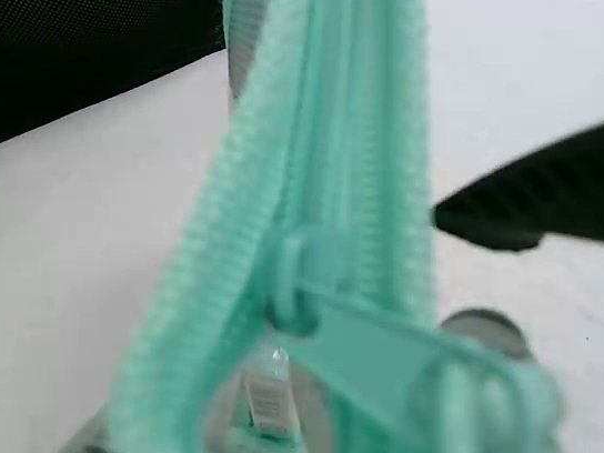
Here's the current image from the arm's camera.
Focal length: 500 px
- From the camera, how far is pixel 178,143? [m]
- 0.286 meters
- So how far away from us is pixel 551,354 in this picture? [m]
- 0.214 meters
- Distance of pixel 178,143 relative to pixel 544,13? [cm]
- 23.9 centimeters
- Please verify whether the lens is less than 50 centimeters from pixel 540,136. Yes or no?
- yes
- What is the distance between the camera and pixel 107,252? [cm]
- 25.5 centimeters
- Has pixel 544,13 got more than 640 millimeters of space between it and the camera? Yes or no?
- no
